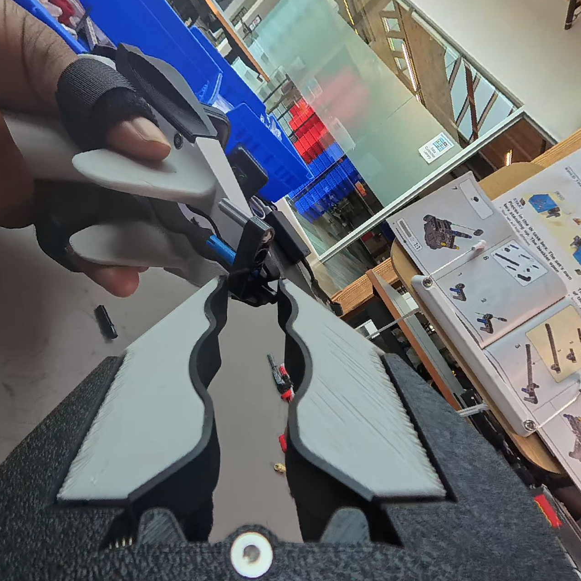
Out of the spot at (103, 151) and the spot at (472, 101), the one further from the camera is the spot at (472, 101).
By my estimate, the black beam at (256, 255) is 0.134m from the camera.
Comparing the blue pin at (220, 250) with the spot at (450, 432), the object at greater depth is the blue pin at (220, 250).
The spot at (347, 543) appears at a camera distance of 0.052m.
From where the picture was taken, the spot at (121, 305) is about 0.244m away.
The spot at (344, 20) appears at a camera distance of 5.140m.
In camera coordinates, the spot at (388, 135) has a depth of 4.483m.
